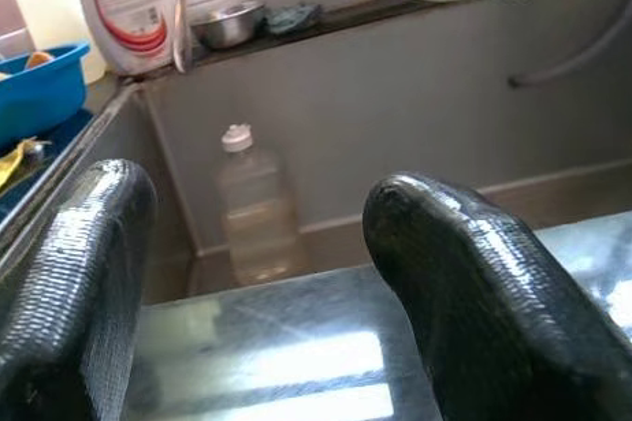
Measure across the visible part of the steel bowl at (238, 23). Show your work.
Physical span ≈ 7.5 cm
Edges: (197, 38), (264, 15)
Apparent span = √((264 − 197)² + (38 − 15)²) = 71 px
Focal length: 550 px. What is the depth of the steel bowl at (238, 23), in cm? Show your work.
Depth = focal length × physical span ÷ apparent span = 550 × 7.5 ÷ 71 = 58.1 cm
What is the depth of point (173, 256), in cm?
55.6
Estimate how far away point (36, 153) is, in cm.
40.4
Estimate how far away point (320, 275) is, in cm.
17.2
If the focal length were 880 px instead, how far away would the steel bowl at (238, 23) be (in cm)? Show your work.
Depth = focal length × physical span ÷ apparent span = 880 × 7.5 ÷ 71 = 93.0 cm
